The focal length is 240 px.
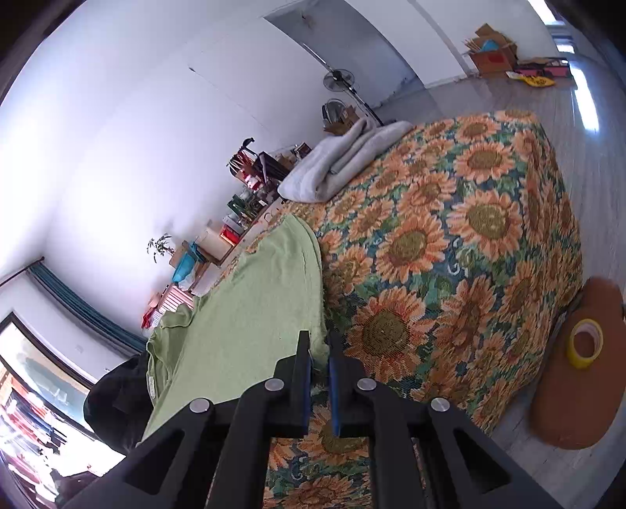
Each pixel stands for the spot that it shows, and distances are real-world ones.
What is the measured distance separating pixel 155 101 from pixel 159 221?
1.451 metres

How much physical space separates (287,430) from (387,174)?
35.5cm

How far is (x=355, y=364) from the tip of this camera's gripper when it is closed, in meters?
0.036

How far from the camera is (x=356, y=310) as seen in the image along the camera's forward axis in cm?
21.3

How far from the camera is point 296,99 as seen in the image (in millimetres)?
2294

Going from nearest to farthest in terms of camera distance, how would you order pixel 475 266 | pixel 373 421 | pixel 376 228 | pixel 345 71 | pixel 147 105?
pixel 373 421, pixel 475 266, pixel 376 228, pixel 147 105, pixel 345 71

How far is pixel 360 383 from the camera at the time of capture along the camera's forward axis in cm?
8.0

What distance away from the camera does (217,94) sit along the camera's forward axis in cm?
195.5

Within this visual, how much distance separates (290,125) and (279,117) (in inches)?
6.58

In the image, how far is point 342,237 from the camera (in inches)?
12.24

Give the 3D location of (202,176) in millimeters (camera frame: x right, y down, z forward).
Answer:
(-1222, -1041, 2238)

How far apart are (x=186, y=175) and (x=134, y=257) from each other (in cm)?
113.1

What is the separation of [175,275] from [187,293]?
24.1 cm

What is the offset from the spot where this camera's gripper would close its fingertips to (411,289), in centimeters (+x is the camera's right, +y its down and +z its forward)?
(7.7, -2.3, 5.2)

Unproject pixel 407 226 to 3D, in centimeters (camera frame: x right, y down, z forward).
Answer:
(9.5, -4.6, 22.7)

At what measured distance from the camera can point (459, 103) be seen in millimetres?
1581

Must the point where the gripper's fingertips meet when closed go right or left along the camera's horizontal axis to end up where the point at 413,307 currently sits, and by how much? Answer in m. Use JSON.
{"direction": "right", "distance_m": 0.075}

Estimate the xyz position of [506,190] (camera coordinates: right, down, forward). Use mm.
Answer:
(181, -77, 161)

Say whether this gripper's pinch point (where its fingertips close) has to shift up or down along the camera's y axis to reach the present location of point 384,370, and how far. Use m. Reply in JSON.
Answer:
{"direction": "down", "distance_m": 0.036}

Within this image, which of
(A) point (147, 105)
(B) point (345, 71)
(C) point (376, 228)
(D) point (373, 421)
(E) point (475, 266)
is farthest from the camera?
(B) point (345, 71)

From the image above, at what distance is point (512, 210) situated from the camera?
0.153m

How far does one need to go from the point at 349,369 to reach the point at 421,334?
3.40 inches

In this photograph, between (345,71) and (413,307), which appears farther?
(345,71)

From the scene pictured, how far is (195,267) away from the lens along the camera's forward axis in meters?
2.102

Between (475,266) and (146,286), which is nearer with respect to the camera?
(475,266)

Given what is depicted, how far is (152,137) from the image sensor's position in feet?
6.064

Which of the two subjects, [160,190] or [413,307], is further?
[160,190]
